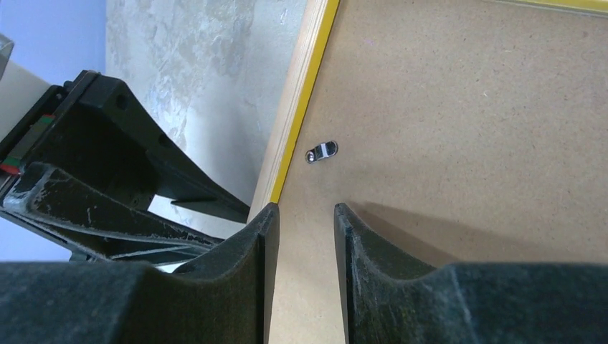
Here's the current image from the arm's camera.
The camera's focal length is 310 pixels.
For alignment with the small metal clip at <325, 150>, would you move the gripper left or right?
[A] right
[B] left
[A]
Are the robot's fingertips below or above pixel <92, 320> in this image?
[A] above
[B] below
[A]
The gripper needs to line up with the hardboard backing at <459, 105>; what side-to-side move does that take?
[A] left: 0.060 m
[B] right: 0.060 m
[B]
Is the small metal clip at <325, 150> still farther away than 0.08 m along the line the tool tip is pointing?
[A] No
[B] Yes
[A]
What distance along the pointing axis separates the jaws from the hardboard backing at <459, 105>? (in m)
0.015 m.
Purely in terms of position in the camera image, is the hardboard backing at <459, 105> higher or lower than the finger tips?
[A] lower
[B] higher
[B]
